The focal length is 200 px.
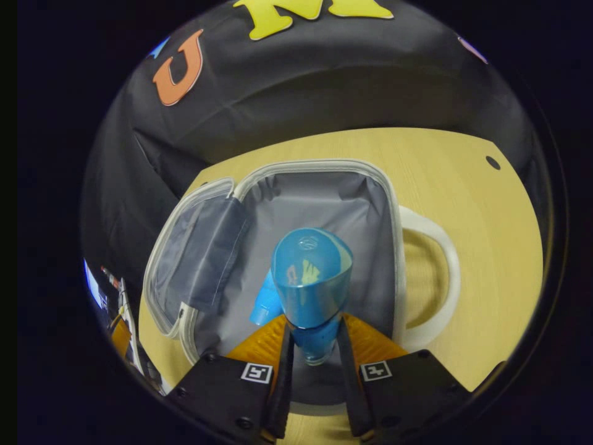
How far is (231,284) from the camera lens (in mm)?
256

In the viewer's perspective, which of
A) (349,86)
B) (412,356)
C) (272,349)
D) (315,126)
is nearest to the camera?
(412,356)

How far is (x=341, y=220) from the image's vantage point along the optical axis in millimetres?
268

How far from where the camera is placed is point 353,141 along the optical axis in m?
0.409

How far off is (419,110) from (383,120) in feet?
0.364

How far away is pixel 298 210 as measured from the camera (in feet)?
1.003

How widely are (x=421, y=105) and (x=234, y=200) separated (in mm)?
517

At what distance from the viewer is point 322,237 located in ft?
0.301

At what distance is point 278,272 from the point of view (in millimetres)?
82

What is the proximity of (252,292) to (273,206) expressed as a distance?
0.160 meters

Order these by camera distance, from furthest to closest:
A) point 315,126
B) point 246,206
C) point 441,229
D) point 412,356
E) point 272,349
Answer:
point 315,126, point 246,206, point 441,229, point 272,349, point 412,356

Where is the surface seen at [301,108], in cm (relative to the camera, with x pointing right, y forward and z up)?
(0.5, 43.8, 34.4)

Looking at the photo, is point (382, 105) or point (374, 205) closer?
point (374, 205)

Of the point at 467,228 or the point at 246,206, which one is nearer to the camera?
the point at 467,228

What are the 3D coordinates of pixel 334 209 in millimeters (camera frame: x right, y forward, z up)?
(56, 282, 22)

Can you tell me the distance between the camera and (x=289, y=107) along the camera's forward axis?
1.444 feet

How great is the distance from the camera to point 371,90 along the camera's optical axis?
351mm

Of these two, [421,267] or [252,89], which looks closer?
[421,267]

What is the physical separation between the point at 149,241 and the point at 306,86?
75.8cm

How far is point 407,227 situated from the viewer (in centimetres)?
21.0

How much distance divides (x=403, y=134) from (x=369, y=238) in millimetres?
342

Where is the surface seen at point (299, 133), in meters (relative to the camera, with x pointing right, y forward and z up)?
(0.002, 0.517, 0.296)

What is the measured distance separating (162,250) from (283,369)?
0.377m
